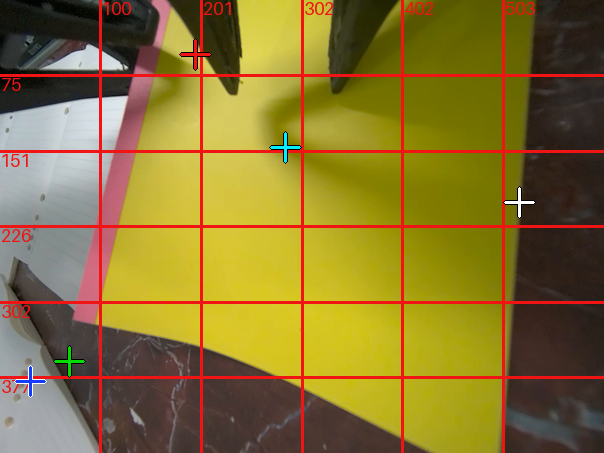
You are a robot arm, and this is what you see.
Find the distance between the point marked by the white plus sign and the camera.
2.8 in

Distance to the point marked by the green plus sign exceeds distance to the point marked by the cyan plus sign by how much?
2.5 in

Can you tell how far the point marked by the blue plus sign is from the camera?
7.2 in

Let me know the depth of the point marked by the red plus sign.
5.5 in

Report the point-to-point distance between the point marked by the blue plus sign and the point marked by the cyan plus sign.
10.3 in

